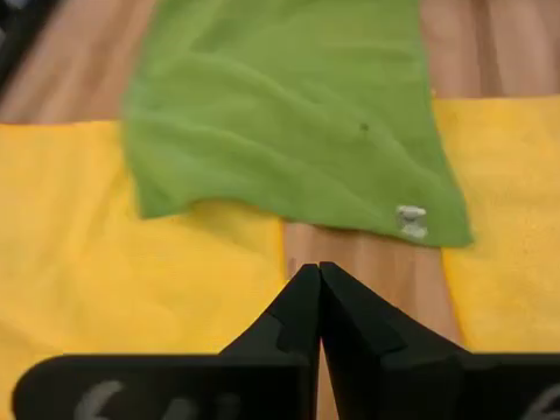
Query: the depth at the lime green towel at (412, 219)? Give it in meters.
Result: 0.296
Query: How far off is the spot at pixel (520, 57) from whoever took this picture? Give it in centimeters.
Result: 38.0
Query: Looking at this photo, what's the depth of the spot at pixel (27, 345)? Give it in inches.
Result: 10.4
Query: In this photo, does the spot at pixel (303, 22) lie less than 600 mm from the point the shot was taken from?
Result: yep
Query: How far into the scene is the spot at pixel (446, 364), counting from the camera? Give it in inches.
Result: 1.5
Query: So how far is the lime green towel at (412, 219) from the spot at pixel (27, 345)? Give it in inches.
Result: 11.7
